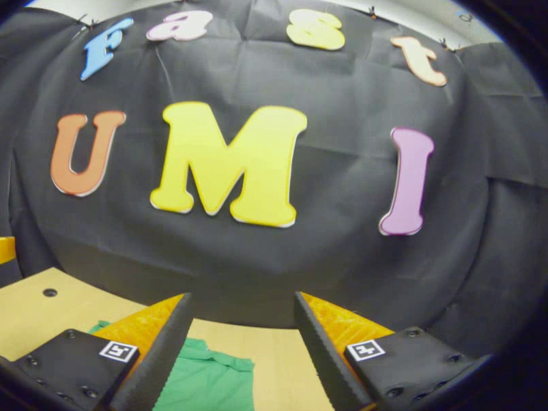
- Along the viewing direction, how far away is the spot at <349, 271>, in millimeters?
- Estimated at 504 mm.
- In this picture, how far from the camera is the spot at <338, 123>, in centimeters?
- I'd estimate 48.0 cm.
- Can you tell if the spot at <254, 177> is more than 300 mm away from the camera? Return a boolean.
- true
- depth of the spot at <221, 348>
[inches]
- The camera is 16.1 in from the spot at <221, 348>.
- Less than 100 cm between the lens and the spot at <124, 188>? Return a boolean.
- true
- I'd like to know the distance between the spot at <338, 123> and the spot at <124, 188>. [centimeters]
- Best guess: 55.9 cm.
